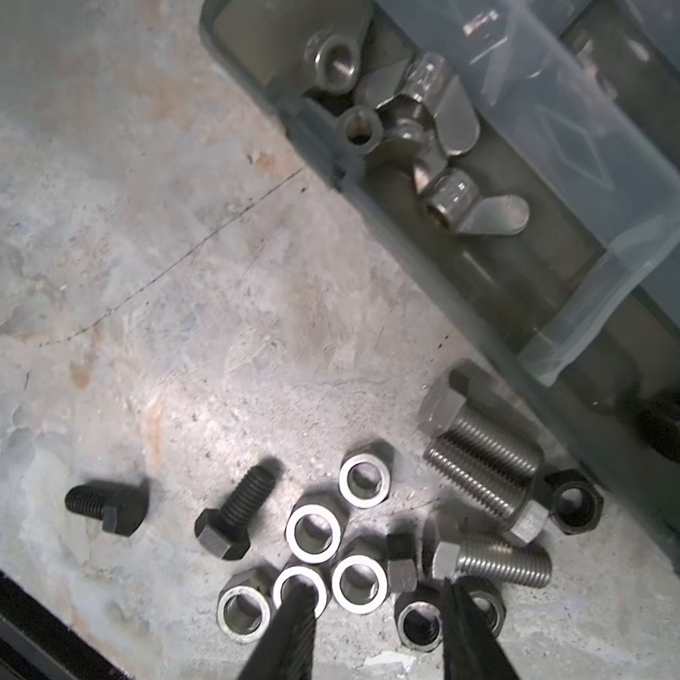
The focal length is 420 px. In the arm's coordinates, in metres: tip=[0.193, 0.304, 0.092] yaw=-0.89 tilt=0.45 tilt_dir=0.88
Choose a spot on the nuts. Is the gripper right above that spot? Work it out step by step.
Nuts: pixel (312, 533)
Going straight down, the gripper lands at: (385, 493)
Offset right in the image ≈ -0.032 m
Offset up in the image ≈ -0.018 m
Image right, in the arm's axes = (cos(yaw), sin(yaw)) = (cos(-0.89), sin(-0.89)) = (0.629, -0.777)
Image up, in the arm's axes = (-sin(yaw), cos(yaw)) = (0.777, 0.629)
Move = offset right * image right + offset up * image up = -0.032 * (0.629, -0.777) + (-0.018) * (0.777, 0.629) = (-0.034, 0.014) m
New position = tip + move = (0.193, 0.304) + (-0.034, 0.014) = (0.159, 0.318) m
Distance to move = sqrt((-0.034)^2 + 0.014^2) = 0.037 m
Lined up (within 0.02 m)? 0.037 >= 0.02, so no
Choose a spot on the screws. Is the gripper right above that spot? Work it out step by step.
Screws: pixel (475, 475)
Going straight down, the gripper lands at: (385, 493)
Offset right in the image ≈ 0.035 m
Offset up in the image ≈ 0.010 m
Image right, in the arm's axes = (cos(yaw), sin(yaw)) = (cos(-0.89), sin(-0.89)) = (0.629, -0.777)
Image up, in the arm's axes = (-sin(yaw), cos(yaw)) = (0.777, 0.629)
Move = offset right * image right + offset up * image up = 0.035 * (0.629, -0.777) + 0.010 * (0.777, 0.629) = (0.030, -0.021) m
New position = tip + move = (0.193, 0.304) + (0.030, -0.021) = (0.223, 0.283) m
Distance to move = sqrt(0.030^2 + (-0.021)^2) = 0.037 m
Lined up (within 0.02 m)? 0.037 >= 0.02, so no
